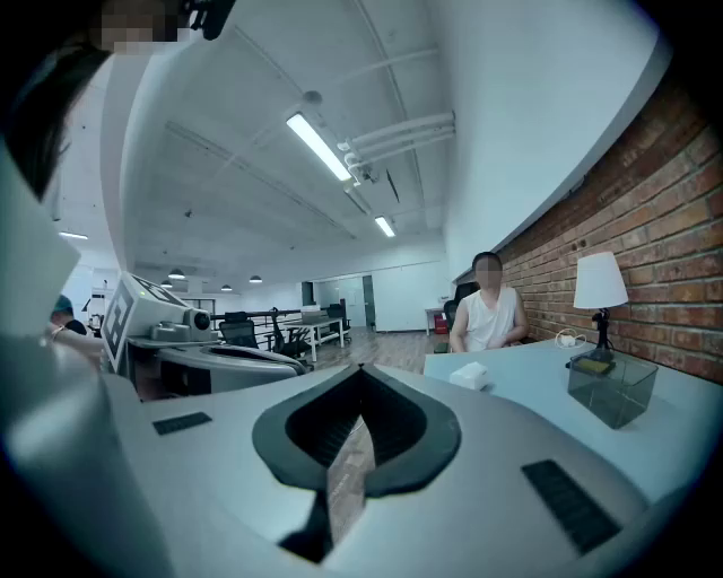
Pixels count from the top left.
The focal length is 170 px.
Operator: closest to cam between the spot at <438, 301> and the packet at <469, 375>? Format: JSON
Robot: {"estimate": "packet at <469, 375>"}
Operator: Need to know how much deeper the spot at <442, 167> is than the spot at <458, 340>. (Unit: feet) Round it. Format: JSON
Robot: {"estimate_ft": 4}
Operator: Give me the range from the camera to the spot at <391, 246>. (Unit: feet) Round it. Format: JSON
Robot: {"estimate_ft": 17}
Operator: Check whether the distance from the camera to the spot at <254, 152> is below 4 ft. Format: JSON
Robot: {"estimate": false}
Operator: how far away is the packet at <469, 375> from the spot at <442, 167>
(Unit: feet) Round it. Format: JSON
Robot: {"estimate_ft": 10}
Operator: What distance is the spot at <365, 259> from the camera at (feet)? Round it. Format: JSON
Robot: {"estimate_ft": 17}
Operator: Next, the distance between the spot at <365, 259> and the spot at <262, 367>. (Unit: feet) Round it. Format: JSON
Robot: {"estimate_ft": 17}
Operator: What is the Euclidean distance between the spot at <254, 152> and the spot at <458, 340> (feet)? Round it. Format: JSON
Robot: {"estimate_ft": 11}
